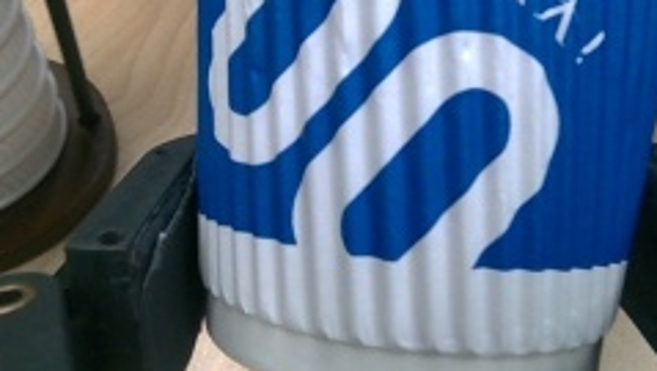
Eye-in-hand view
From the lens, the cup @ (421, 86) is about 5.6 centimeters away.
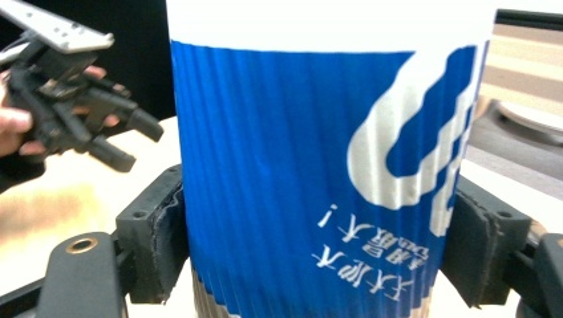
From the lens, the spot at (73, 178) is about 43.4 centimeters away.
